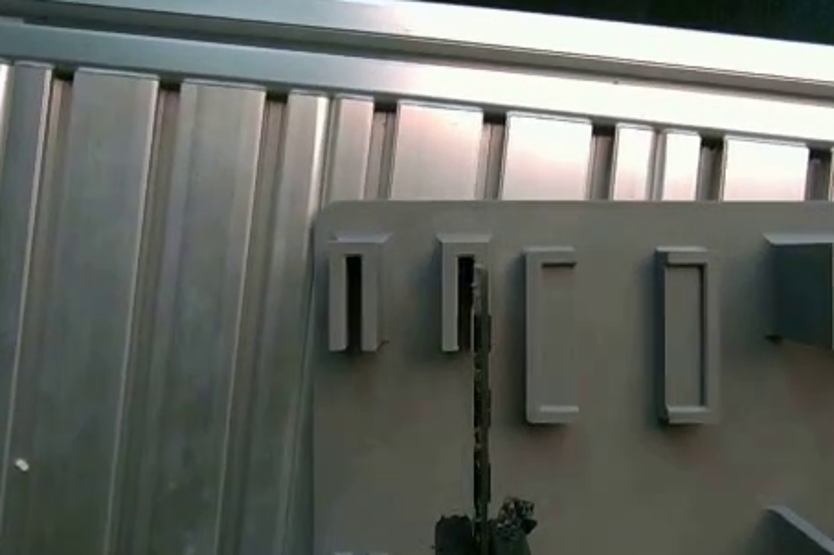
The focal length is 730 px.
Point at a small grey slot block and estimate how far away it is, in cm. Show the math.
Location: (691, 333)
Edge pixels: (687, 249), (687, 423)
Size in the image = 423 - 249 = 174 px
Physical size ≈ 5.8 cm
Depth = focal length · physical size / size in the image = 730 · 5.8 / 174 = 24.3 cm
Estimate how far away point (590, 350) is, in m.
0.253
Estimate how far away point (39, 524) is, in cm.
25.9
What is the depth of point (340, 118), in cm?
26.1
